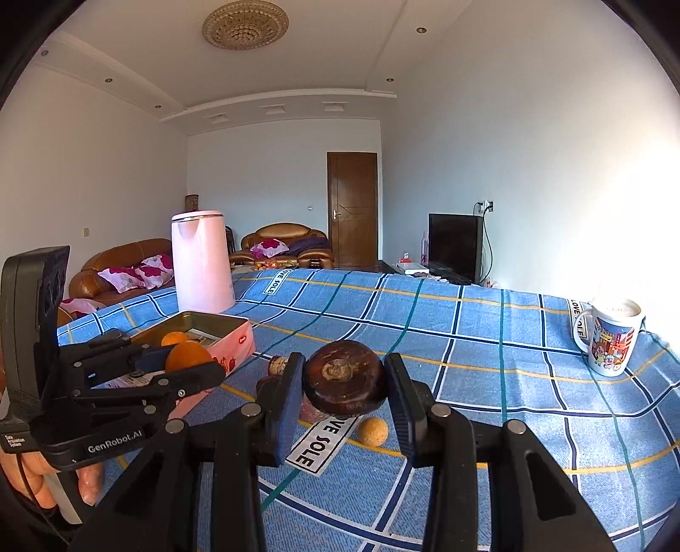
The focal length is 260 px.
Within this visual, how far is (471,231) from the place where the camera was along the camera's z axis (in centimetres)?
149.6

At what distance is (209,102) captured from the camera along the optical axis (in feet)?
9.06

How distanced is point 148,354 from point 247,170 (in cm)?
460.0

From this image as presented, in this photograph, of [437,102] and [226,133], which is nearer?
[437,102]

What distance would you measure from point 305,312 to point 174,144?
182.92 inches

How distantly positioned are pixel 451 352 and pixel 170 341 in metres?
0.39

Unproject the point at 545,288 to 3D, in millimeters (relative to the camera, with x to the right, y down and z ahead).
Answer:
(1057, -23, 1063)

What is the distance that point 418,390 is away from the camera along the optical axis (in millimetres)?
84

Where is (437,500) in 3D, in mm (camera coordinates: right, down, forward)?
(20, 45, 40)

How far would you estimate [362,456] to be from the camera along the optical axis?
184 millimetres

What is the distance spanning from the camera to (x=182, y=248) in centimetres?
44.9

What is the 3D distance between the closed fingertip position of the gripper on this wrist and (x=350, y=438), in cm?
11.7

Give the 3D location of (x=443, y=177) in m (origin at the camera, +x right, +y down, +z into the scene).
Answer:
(0.918, -1.053, 2.108)

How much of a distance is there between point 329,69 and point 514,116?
8.077ft

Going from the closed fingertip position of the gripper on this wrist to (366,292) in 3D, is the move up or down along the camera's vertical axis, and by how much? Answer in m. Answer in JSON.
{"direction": "up", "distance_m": 0.037}

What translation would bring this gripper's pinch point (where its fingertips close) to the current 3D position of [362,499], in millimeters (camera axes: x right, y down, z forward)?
(12, 110, 12)

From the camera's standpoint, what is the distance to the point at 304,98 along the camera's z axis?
303.9 centimetres

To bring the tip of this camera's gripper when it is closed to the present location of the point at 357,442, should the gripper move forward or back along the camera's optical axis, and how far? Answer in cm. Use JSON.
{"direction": "forward", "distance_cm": 6.9}

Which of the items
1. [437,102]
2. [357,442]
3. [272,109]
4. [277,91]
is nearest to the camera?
[357,442]

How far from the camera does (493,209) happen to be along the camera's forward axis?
1.47m

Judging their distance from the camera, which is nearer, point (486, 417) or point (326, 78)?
point (486, 417)

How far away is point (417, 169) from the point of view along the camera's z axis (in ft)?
8.85

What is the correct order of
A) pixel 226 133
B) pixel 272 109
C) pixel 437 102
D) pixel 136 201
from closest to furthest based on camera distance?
pixel 437 102, pixel 136 201, pixel 272 109, pixel 226 133

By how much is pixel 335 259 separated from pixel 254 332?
13.957 feet

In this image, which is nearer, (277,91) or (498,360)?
(498,360)

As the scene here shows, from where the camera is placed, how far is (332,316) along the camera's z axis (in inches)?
18.19

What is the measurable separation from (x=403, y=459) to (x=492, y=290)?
1.147ft
